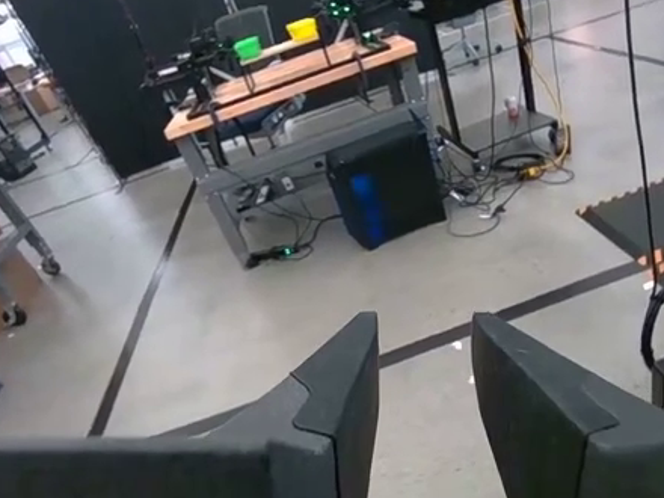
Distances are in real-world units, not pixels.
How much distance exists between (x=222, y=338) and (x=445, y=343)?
1031 mm

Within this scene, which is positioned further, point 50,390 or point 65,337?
point 65,337

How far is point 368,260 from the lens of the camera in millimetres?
2357

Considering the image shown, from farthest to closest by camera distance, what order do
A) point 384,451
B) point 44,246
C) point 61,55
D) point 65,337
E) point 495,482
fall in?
point 61,55 > point 44,246 > point 65,337 > point 384,451 > point 495,482

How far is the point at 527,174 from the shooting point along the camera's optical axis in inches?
98.67

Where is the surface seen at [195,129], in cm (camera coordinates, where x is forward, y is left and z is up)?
(229.6, 61.6, 54.8)

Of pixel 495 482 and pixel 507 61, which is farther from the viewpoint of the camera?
pixel 507 61

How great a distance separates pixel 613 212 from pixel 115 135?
4194 mm

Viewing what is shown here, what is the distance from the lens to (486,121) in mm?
2957

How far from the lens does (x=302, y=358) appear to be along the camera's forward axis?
194.5 centimetres

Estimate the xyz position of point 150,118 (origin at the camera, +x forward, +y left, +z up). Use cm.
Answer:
(453.5, 161.1, 116.9)

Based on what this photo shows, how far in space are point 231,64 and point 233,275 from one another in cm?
110.7

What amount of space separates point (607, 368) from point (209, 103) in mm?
2086

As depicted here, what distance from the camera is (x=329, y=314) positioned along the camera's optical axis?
6.944 feet

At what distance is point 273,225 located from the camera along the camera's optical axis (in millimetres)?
2984

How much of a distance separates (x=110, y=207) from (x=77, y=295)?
4.655 ft

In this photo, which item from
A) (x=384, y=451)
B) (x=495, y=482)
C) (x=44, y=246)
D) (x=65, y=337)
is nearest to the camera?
(x=495, y=482)

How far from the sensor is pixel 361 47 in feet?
7.731

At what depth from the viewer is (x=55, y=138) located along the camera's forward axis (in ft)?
20.064

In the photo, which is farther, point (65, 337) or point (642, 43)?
point (642, 43)

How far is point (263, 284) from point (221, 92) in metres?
1.012

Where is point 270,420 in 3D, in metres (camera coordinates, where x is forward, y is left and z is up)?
(0.062, 0.007, -0.021)

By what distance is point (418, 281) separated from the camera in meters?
2.089
